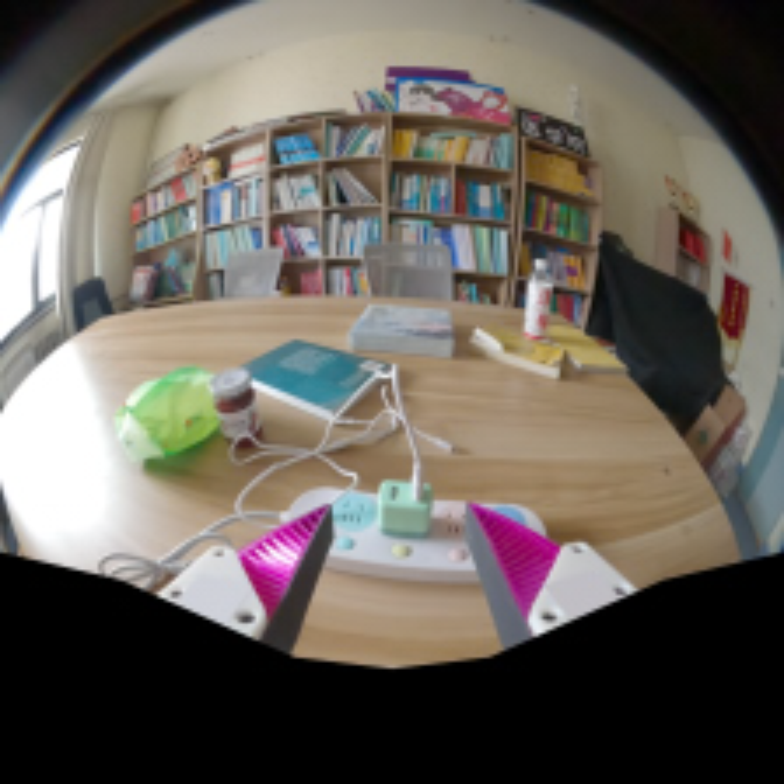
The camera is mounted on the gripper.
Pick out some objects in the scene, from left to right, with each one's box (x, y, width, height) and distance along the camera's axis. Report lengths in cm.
1. green plastic bag: [116, 368, 104, 94]; 33.0 cm
2. wooden bookshelf: [130, 164, 73, 144]; 187.4 cm
3. white power strip: [158, 546, 108, 94]; 7.1 cm
4. wooden bookshelf: [182, 112, 336, 192]; 181.3 cm
5. brown glass jar: [210, 368, 52, 80]; 32.5 cm
6. gray mesh chair: [224, 248, 60, 50]; 181.4 cm
7. teal book: [245, 340, 147, 80]; 48.7 cm
8. white power strip: [280, 486, 266, 98]; 22.6 cm
9. thick gray book: [350, 304, 105, 53]; 63.4 cm
10. gray mesh chair: [364, 242, 91, 59]; 139.4 cm
11. green charger: [378, 480, 56, 59]; 22.1 cm
12. yellow book: [469, 326, 95, 52]; 60.3 cm
13. wooden bookshelf: [511, 136, 95, 193]; 140.5 cm
14. clear plastic bottle: [525, 259, 28, 81]; 62.9 cm
15. yellow book: [546, 322, 80, 52]; 63.0 cm

